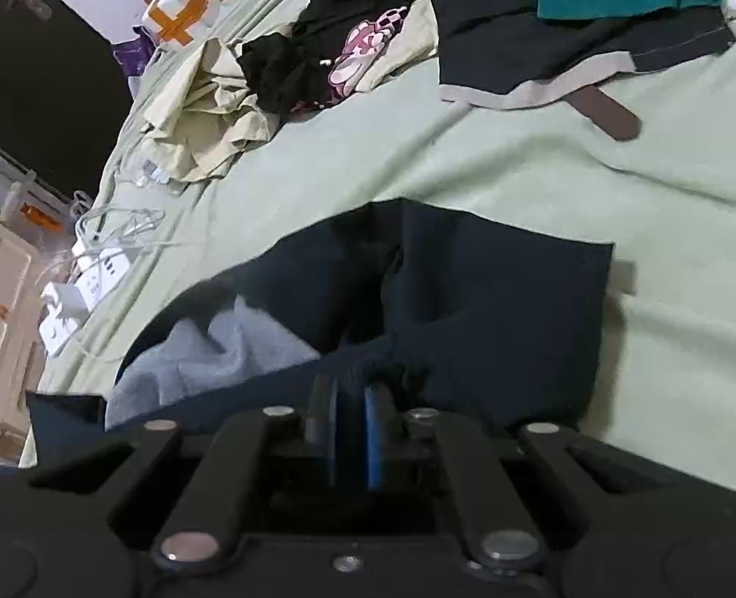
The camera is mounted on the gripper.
Measured from the camera, point [590, 99] is 35 cm away.
Measured from the camera, point [194, 310] is 37 cm away.
Measured from the camera, point [393, 596] is 5 cm away.
Measured from the camera, point [50, 152] is 195 cm away.
Measured from the camera, point [349, 284] is 35 cm away.
Measured from the camera, point [166, 240] is 68 cm away.
The actual distance between point [166, 240] and point [590, 99] is close to 54 cm.
